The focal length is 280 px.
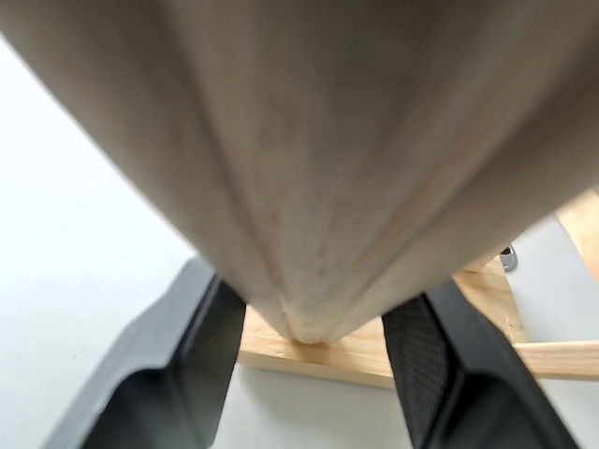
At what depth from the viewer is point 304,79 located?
34 millimetres

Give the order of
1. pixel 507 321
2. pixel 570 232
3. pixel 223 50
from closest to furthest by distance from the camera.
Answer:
1. pixel 223 50
2. pixel 507 321
3. pixel 570 232

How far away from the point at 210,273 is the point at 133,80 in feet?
0.141

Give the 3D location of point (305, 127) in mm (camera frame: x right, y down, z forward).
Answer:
(0, -14, 37)

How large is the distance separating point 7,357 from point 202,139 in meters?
0.235

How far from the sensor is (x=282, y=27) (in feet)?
0.103

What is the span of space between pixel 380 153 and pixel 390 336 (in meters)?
0.058

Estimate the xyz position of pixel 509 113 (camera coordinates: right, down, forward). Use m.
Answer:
(0.024, -0.015, 0.034)

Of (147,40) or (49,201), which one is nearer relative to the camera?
(147,40)

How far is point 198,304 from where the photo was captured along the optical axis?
6.1cm

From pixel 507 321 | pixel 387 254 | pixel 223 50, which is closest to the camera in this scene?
pixel 223 50

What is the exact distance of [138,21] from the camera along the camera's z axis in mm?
33

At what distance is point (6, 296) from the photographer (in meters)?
0.191

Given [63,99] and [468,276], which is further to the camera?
[468,276]

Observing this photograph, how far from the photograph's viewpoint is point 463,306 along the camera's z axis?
2.47 inches

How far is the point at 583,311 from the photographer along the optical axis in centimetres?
24.1

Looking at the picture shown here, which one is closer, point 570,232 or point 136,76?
point 136,76

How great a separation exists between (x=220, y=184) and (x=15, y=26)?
33mm

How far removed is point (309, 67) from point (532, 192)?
33mm

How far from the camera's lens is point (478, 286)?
22.4 centimetres

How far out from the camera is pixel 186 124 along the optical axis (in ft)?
0.126

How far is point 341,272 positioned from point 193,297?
0.033 metres

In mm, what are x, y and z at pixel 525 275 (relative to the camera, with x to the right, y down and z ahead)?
(196, 35, 253)
